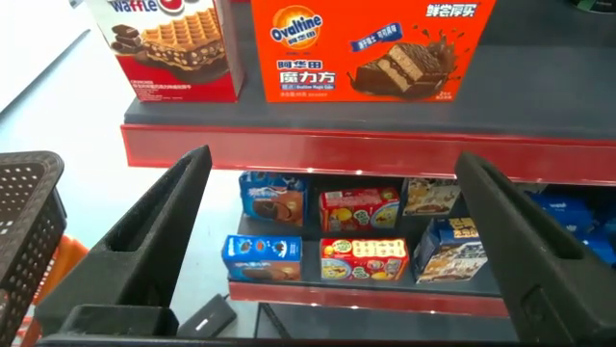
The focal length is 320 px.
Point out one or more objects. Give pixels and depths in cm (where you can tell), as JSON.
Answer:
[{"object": "waffle box", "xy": [169, 48], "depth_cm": 24.4}, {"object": "black mesh basket", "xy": [23, 222]}]

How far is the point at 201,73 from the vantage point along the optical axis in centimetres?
26.1

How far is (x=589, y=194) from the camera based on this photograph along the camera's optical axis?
56.2 centimetres

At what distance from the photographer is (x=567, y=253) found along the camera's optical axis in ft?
0.265

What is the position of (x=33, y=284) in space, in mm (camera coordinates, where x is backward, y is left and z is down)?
(-295, 260, 101)

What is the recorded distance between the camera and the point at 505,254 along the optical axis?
0.093 m

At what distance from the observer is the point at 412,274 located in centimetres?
56.5

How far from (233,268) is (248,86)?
35.1 cm

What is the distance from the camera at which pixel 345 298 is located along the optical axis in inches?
22.45

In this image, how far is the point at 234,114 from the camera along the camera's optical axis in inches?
10.66

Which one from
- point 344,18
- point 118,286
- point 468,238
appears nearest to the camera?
point 118,286

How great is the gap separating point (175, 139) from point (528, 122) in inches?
11.87

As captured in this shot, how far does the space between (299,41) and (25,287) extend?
12.80 inches

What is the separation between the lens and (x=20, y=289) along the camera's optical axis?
27.6 cm

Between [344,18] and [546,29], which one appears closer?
[344,18]

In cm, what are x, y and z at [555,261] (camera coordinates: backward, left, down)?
(-7.6, -6.1, 2.1)

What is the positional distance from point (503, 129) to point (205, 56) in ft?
0.825

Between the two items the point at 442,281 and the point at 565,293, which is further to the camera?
the point at 442,281
